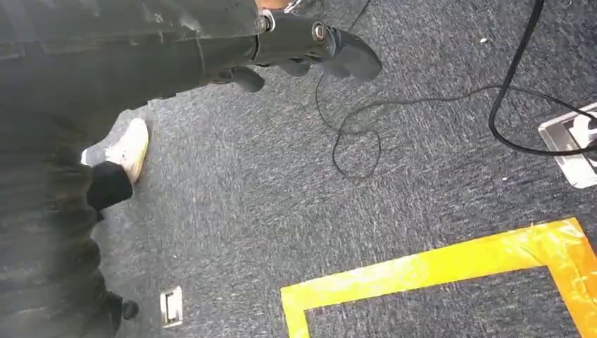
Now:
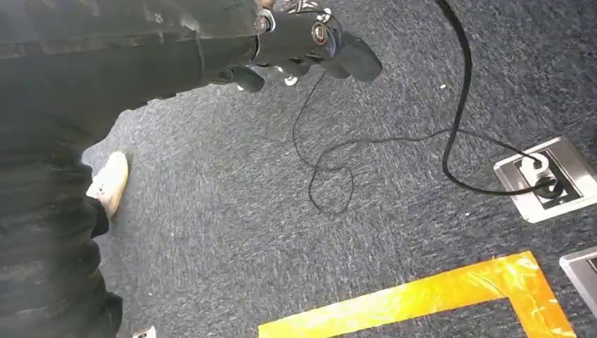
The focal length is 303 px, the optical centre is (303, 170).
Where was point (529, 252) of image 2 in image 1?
[573, 219]
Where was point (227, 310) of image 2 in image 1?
[250, 273]
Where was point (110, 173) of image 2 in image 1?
[131, 139]
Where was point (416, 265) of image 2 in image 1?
[445, 231]
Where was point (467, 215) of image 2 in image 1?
[505, 179]
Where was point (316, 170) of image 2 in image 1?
[340, 134]
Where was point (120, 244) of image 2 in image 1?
[144, 209]
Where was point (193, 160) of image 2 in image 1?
[212, 126]
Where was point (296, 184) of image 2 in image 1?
[319, 148]
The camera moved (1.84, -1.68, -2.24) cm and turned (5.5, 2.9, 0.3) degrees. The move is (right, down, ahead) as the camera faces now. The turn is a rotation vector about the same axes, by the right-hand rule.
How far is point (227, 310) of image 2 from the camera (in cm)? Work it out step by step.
Same point in image 1: (250, 273)
Lens distortion: small
Without the rotation = (250, 273) rotated by (-5.5, -2.9, -0.3) degrees = (232, 308)
Disparity in x = 232 − 227 = 5 px, too small to triangulate
Depth ≈ 79.7 cm
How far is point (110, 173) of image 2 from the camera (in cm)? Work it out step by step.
Same point in image 1: (131, 139)
Lens distortion: small
Without the rotation = (131, 139) rotated by (-5.5, -2.9, -0.3) degrees = (111, 169)
Disparity in y = 169 − 173 = -4 px, too small to triangulate
Depth ≈ 128.0 cm
